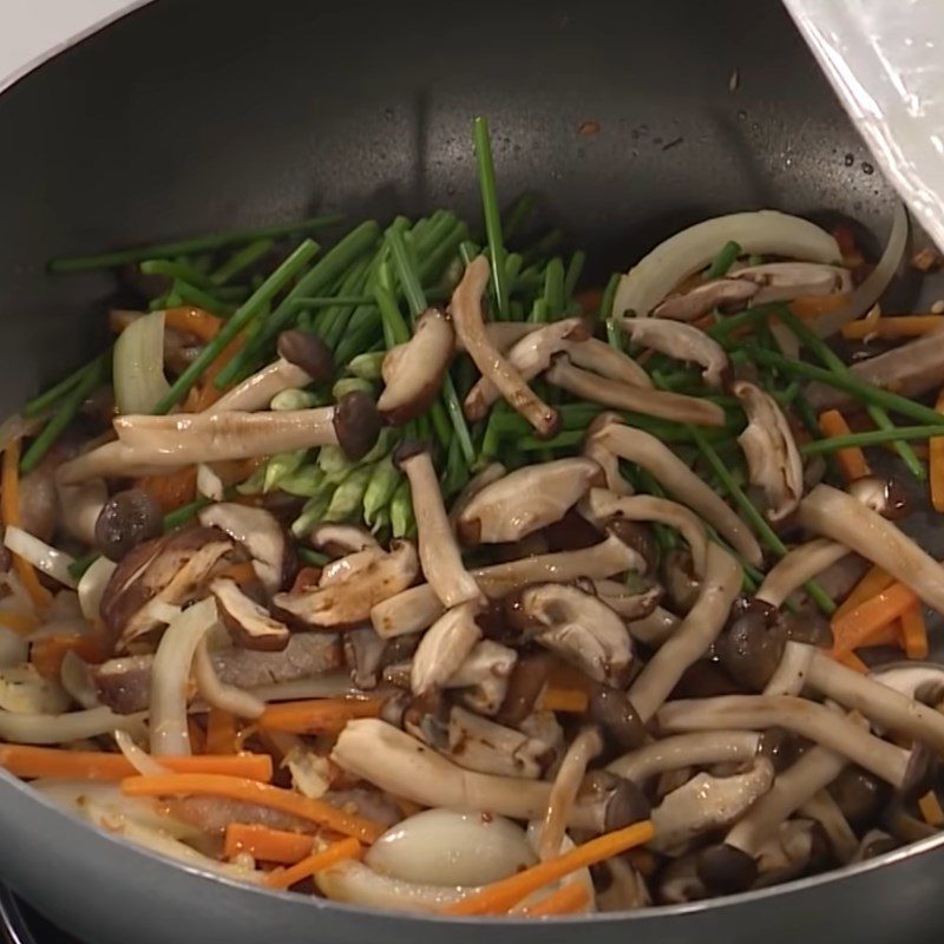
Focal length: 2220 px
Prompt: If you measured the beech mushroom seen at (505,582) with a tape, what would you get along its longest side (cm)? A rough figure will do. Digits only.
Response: 6

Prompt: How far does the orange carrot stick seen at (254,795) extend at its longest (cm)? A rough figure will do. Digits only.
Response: 6

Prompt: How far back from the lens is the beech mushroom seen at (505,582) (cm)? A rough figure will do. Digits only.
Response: 50

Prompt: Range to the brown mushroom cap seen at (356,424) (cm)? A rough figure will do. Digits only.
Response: 51

